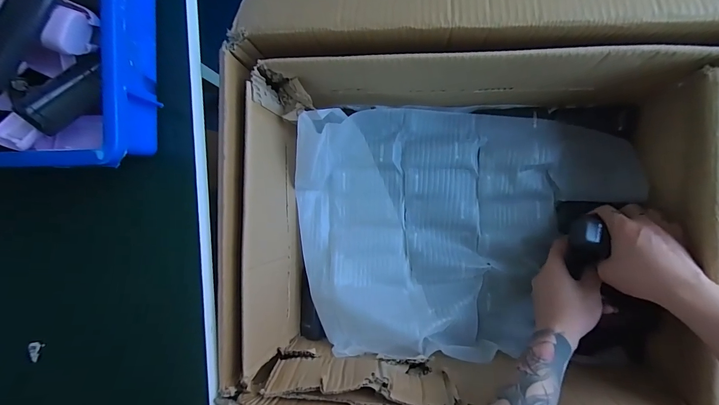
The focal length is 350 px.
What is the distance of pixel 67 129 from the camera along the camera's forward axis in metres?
0.35

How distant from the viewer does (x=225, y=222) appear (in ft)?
1.30

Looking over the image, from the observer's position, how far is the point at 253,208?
0.41 meters

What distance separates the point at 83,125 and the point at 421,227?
426mm

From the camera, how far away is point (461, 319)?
49.0 cm

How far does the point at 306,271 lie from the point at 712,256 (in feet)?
1.52

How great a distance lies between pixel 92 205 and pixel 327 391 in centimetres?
38.6

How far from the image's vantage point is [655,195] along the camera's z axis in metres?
0.43

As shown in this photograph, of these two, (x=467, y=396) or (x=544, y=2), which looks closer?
(x=544, y=2)

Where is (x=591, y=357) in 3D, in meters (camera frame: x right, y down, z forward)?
(0.332, 0.222, 0.494)

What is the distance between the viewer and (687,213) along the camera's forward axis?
14.97 inches

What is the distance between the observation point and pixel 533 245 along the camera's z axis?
0.48 metres

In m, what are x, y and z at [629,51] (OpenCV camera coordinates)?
(0.272, -0.152, 0.349)

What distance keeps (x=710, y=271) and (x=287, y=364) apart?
0.48 m

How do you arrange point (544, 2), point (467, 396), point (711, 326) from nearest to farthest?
point (711, 326) → point (544, 2) → point (467, 396)

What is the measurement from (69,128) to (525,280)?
573mm

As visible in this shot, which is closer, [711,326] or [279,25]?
[711,326]

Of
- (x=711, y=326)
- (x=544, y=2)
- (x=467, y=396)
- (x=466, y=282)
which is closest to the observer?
(x=711, y=326)

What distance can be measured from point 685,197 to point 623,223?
7.3 centimetres

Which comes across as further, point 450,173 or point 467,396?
point 450,173

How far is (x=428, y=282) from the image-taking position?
0.51m

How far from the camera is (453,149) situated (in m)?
0.51

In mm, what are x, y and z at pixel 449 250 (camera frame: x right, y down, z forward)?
(133, 71, 510)
